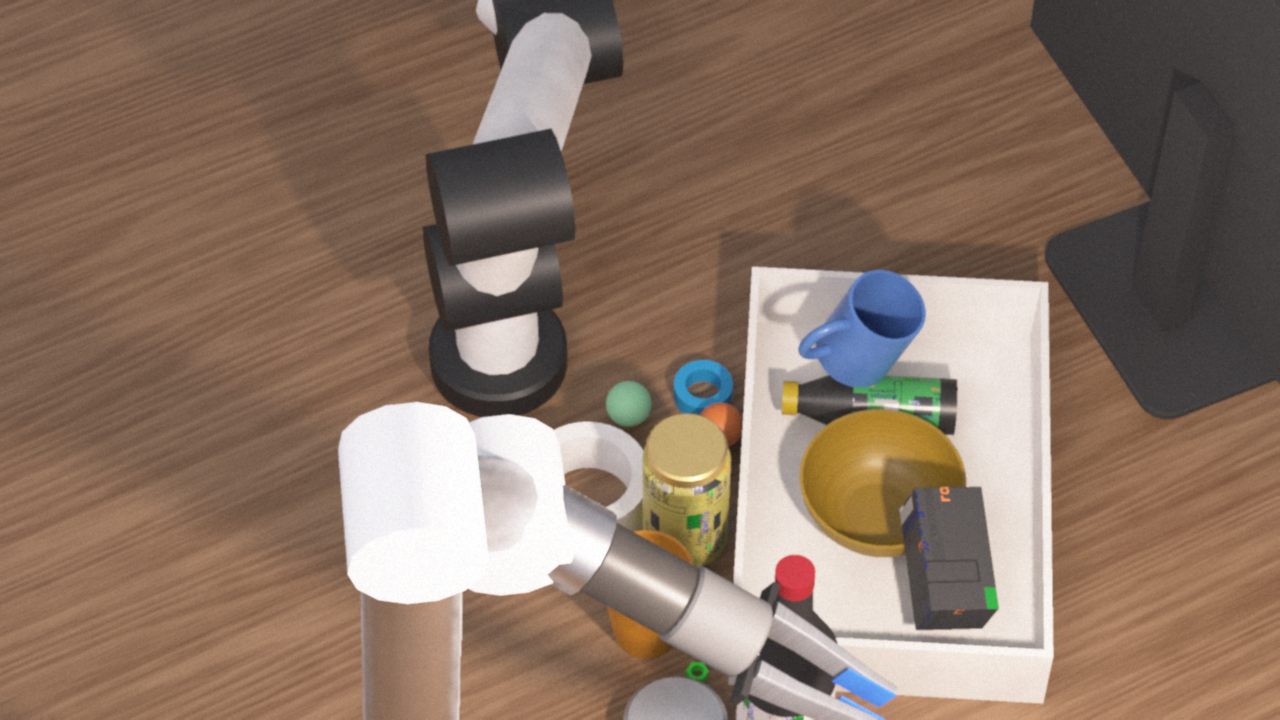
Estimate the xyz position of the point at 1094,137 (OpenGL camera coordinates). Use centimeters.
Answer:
(42.8, 21.0, -285.7)

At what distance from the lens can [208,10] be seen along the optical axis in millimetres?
2953

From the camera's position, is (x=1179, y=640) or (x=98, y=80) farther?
(x=98, y=80)

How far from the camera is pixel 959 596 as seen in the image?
2.454 meters

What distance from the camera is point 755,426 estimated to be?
2661 mm

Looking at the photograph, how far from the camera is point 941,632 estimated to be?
99.94 inches

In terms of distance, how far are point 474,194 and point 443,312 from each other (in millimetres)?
214

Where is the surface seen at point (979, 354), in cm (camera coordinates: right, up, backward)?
(30.3, 0.5, -270.6)

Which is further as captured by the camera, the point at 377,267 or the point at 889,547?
the point at 377,267

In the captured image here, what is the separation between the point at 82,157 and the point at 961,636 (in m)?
0.949

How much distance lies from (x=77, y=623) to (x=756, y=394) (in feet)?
2.038

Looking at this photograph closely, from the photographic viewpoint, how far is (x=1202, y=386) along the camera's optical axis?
105.39 inches

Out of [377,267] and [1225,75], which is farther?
[377,267]

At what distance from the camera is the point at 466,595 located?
2564 mm

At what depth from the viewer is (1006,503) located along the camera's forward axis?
102.90 inches

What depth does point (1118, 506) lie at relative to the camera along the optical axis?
261.5 cm

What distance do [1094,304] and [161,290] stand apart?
84.5 cm
